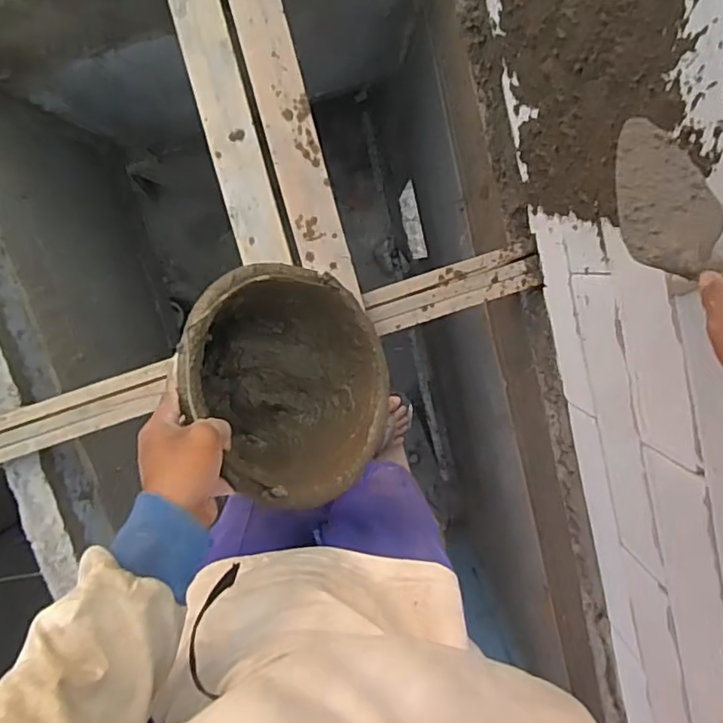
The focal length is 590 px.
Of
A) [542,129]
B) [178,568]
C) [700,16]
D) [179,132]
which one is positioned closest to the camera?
[178,568]

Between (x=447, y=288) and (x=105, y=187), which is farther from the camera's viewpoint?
(x=105, y=187)

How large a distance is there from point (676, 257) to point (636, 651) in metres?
1.180

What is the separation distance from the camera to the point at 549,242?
124.3cm

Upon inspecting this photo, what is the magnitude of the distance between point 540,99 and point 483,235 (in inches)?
20.71

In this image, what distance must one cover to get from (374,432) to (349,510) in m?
0.178

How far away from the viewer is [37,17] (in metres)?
1.448

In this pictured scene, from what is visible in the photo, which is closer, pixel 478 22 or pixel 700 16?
pixel 700 16

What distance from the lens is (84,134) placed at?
2.236 meters

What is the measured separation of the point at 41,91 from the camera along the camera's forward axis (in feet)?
6.033

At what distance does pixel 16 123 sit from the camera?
1.774m

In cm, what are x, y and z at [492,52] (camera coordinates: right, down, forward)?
(28.9, -68.0, 129.9)

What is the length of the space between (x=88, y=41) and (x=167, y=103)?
0.870 meters

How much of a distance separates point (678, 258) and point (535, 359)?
942 millimetres

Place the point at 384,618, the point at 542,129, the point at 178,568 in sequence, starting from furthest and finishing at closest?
1. the point at 542,129
2. the point at 384,618
3. the point at 178,568

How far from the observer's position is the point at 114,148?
2.423m

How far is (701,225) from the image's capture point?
53.7 centimetres

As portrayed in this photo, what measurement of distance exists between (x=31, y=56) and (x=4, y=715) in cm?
176.3

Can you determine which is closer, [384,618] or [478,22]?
[384,618]

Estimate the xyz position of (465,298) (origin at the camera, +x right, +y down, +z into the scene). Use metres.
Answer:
(0.242, -0.146, 1.370)

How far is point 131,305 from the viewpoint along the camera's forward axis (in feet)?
6.938

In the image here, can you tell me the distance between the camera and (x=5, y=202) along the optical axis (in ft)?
5.332

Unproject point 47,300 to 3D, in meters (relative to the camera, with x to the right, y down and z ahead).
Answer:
(-0.905, -0.175, 1.701)
